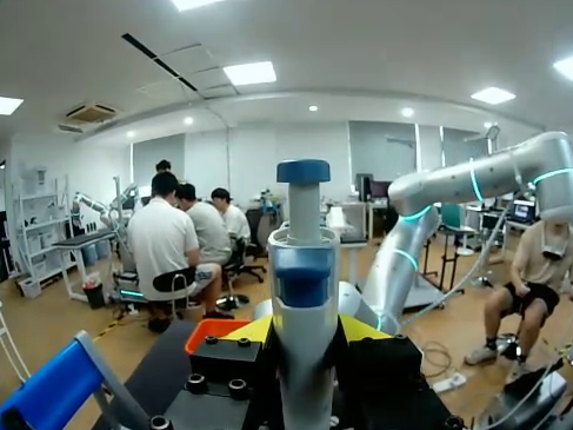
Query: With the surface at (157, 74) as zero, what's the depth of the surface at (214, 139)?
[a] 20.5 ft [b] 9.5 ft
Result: b
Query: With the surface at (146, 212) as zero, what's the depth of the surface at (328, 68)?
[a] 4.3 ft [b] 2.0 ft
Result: a
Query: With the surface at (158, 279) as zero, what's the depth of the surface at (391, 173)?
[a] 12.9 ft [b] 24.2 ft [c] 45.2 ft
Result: a
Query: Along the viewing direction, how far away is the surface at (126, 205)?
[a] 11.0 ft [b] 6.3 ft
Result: a
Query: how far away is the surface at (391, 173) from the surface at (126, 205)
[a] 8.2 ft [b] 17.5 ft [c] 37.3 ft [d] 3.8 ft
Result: b
